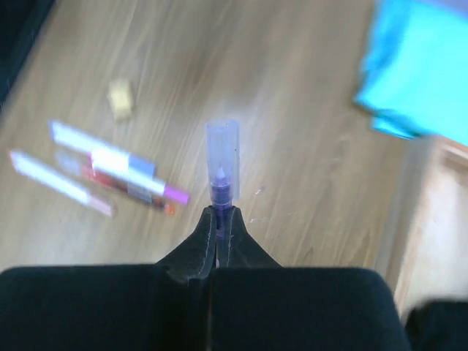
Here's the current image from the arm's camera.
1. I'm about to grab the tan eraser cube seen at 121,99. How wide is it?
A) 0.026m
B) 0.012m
A
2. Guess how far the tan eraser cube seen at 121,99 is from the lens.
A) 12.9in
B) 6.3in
A
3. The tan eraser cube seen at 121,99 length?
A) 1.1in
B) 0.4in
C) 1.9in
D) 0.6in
C
